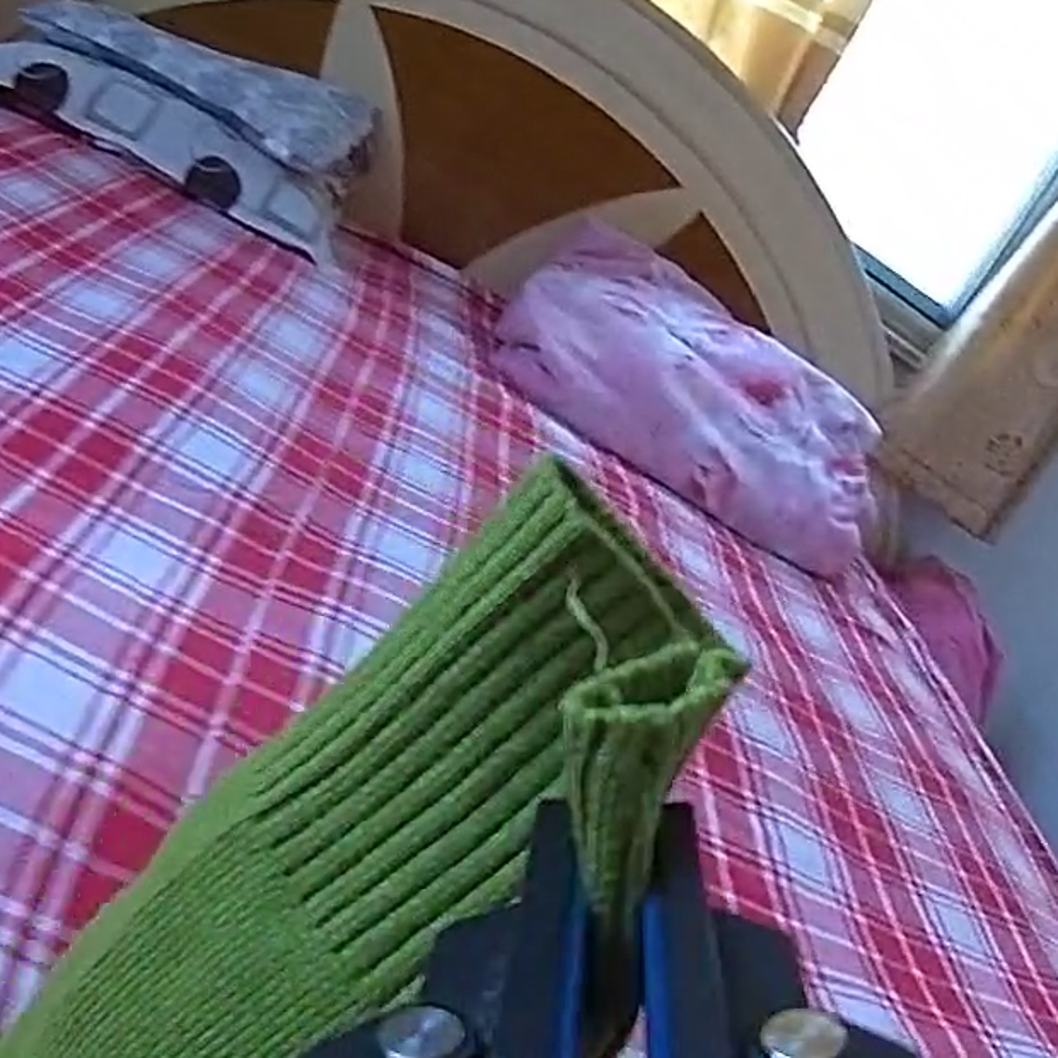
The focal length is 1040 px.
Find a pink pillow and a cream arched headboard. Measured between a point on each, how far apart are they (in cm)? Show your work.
Pink pillow: at (611, 337), depth ≈ 128.3 cm
Cream arched headboard: at (536, 98), depth ≈ 142.4 cm
Gap in the image plane ≈ 41.7 cm
Depth gap = 142.4 - 128.3 = 14.1 cm
Distance = √(gap in the image plane² + depth gap²) = √(41.7² + 14.1²) = 44.0 cm
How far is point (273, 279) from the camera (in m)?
1.044
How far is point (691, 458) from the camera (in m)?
1.265
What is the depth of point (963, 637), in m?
1.720
